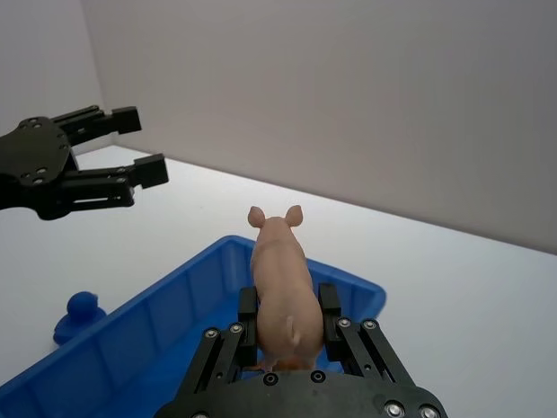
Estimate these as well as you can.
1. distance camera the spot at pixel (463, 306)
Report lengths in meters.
0.383m
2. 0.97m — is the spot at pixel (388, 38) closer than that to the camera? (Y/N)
Y
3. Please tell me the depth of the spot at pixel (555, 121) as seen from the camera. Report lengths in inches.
16.2in
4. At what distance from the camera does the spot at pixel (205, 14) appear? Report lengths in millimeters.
612mm
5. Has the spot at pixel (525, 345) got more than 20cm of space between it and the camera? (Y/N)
Y
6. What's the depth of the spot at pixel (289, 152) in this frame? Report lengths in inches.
25.0in
